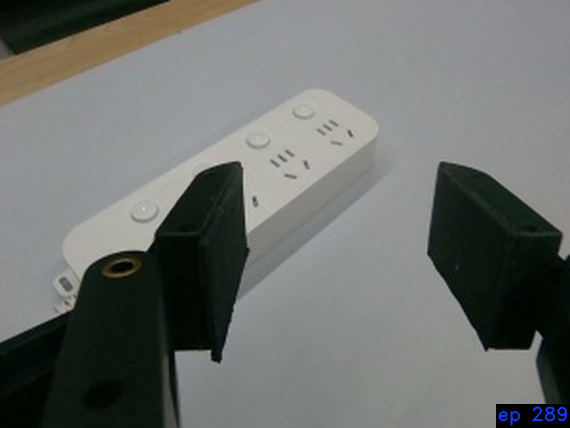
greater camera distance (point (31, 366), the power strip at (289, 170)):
the power strip at (289, 170)
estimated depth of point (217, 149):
27 centimeters
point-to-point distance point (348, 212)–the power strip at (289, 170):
5 centimeters
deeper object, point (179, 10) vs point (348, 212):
point (179, 10)
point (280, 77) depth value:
37 centimeters
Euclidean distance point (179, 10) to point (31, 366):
48 centimeters
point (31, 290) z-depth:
24 centimeters
